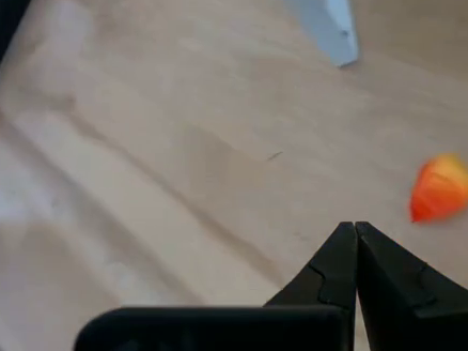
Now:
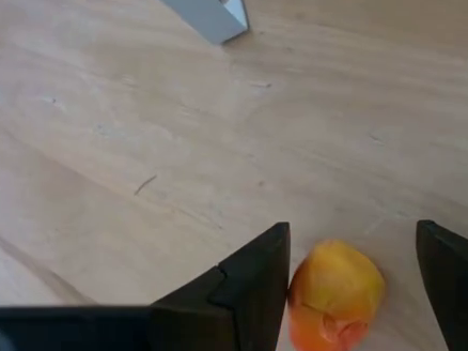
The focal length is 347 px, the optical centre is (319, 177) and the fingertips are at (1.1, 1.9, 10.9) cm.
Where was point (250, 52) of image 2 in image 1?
[358, 75]
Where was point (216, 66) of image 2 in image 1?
[333, 81]
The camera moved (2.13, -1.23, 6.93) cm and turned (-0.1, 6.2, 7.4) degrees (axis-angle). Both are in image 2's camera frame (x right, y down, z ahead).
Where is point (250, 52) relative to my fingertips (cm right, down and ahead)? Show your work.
Same point in image 1: (358, 75)
Lens distortion: small
Without the rotation = (358, 75) rotated by (0.1, -6.2, -7.4) degrees = (307, 73)
Disparity in x = 307 − 250 = 57 px
Pixels from centre = 307 − 319 = -12 px
Depth = (focal length × move right − pixels from centre × move ahead) / disparity = (347 × 2.13 − (-12) × 6.93) / 57 = (739.11 − (-83.16)) / 57 = 822.27 / 57 = 14.4 cm
Right of the camera = (x − centre x) × depth / focal length = (250 − 319) × 14.4 / 347 = -2.9 cm
Down from the camera = (y − centre y) × depth / focal length = (52 − 177) × 14.4 / 347 = -5.2 cm
Offset = (right, down, depth) − fingertips = (-2.9, -5.2, 14.4) − (1.1, 1.9, 10.9) = (-4.0, -7.1, 3.5) cm
Would closing now pinch that exact spot? no
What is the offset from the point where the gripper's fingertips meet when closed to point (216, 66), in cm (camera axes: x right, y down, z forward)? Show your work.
Same point in image 1: (333, 81)
Lens distortion: small
Without the rotation = (333, 81) rotated by (0.1, -6.2, -7.4) degrees = (283, 81)
Disparity in x = 283 − 216 = 67 px
Pixels from centre = 283 − 319 = -36 px
Depth = (focal length × move right − pixels from centre × move ahead) / disparity = (347 × 2.13 − (-36) × 6.93) / 67 = (739.11 − (-249.48)) / 67 = 988.59 / 67 = 14.8 cm
Right of the camera = (x − centre x) × depth / focal length = (216 − 319) × 14.8 / 347 = -4.4 cm
Down from the camera = (y − centre y) × depth / focal length = (66 − 177) × 14.8 / 347 = -4.7 cm
Offset = (right, down, depth) − fingertips = (-4.4, -4.7, 14.8) − (1.1, 1.9, 10.9) = (-5.5, -6.6, 3.9) cm
Would closing now pinch that exact spot? no
